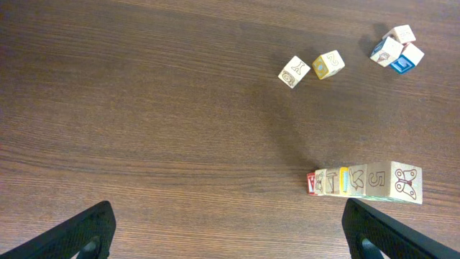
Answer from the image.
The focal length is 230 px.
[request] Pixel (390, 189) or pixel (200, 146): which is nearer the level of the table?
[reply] Pixel (200, 146).
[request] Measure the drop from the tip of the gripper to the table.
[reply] 0.227 m.
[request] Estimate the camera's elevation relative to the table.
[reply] 0.327 m.
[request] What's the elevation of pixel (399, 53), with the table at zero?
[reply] 0.031 m.
